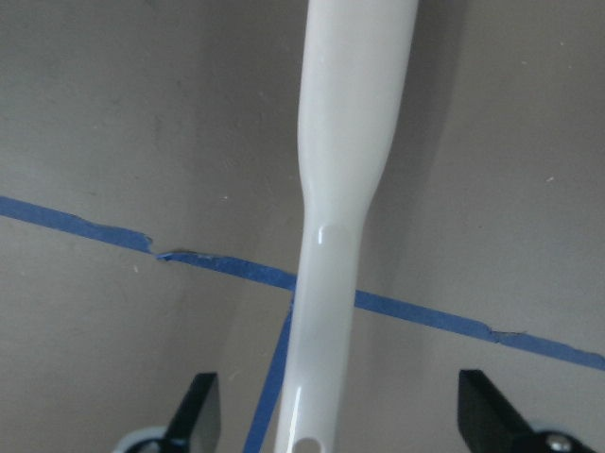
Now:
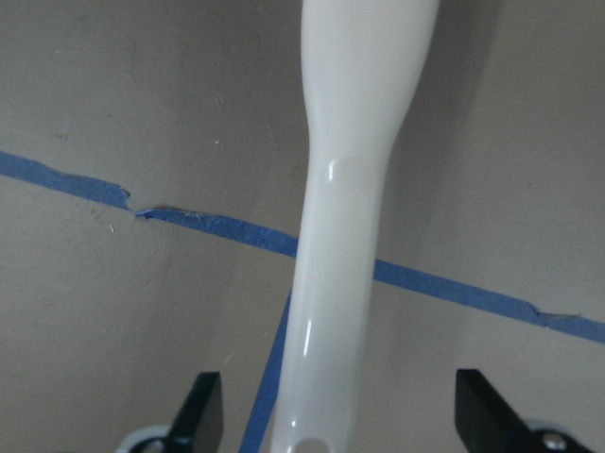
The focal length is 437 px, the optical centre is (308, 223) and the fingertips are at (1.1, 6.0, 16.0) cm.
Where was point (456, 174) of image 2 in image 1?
[420, 219]
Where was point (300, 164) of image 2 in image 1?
[294, 216]
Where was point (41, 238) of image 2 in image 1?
[74, 278]
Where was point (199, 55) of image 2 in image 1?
[212, 129]
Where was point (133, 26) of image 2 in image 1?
[158, 107]
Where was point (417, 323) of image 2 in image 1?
[392, 342]
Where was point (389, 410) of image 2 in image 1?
[371, 416]
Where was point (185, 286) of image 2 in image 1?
[197, 316]
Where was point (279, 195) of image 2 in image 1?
[276, 240]
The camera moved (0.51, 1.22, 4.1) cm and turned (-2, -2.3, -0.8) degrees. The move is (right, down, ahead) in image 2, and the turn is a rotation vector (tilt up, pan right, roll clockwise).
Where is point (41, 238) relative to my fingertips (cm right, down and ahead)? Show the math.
Same point in image 1: (74, 278)
Lens distortion: small
With the camera's turn undone = (74, 278) rotated by (2, 2.3, 0.8) degrees = (96, 259)
Disparity in x = 96 - 41 = 55 px
Pixels from centre = 96 - 308 = -212 px
Depth = (focal length × move right - pixels from centre × move ahead) / disparity = (437 × 0.51 - (-212) × 4.1) / 55 = (222.87 - (-869.2)) / 55 = 1092.07 / 55 = 19.9 cm
Right of the camera = (x - centre x) × depth / focal length = (41 - 308) × 19.9 / 437 = -12.2 cm
Down from the camera = (y - centre y) × depth / focal length = (238 - 223) × 19.9 / 437 = 0.7 cm
Offset = (right, down, depth) - fingertips = (-12.2, 0.7, 19.9) - (1.1, 6.0, 16.0) = (-13.3, -5.3, 3.9) cm
Between the fingers? no
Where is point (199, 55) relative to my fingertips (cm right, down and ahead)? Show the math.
Same point in image 1: (212, 129)
Lens distortion: small
With the camera's turn undone = (212, 129) rotated by (2, 2.3, 0.8) degrees = (231, 113)
Disparity in y = 113 - 55 = 58 px
Pixels from centre = 113 - 223 = -110 px
Depth = (focal length × move down - pixels from centre × move ahead) / disparity = (437 × 1.22 - (-110) × 4.1) / 58 = (533.14 - (-451)) / 58 = 984.14 / 58 = 17.0 cm
Right of the camera = (x - centre x) × depth / focal length = (199 - 308) × 17.0 / 437 = -4.2 cm
Down from the camera = (y - centre y) × depth / focal length = (55 - 223) × 17.0 / 437 = -6.5 cm
Offset = (right, down, depth) - fingertips = (-4.2, -6.5, 17.0) - (1.1, 6.0, 16.0) = (-5.3, -12.5, 1.0) cm
Between the fingers? no
